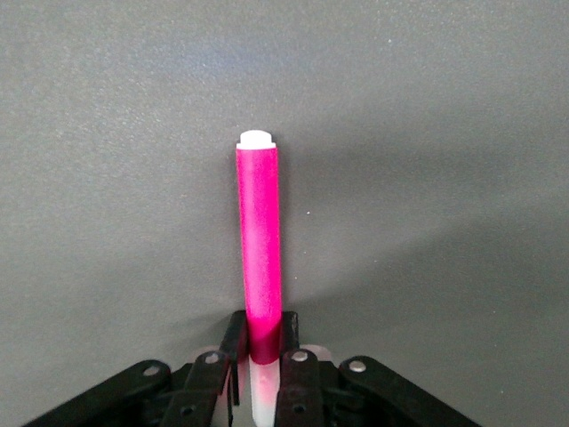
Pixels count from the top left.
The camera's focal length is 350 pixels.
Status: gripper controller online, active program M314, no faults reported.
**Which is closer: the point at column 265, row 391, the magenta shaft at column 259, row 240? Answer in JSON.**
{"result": "magenta shaft"}

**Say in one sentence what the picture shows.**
A black gripper is holding a bright pink marker-like object with white ends in front of a plain grey surface.

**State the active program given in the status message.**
The active program is M314.

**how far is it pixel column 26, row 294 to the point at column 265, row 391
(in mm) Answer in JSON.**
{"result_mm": 116}

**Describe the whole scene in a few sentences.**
A black two-fingered gripper reaches in from the bottom edge and holds a bright pink, marker-like stick with white ends. Behind it is a plain grey surface with a few tiny light specks and soft shadows.

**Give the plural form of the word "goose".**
Geese

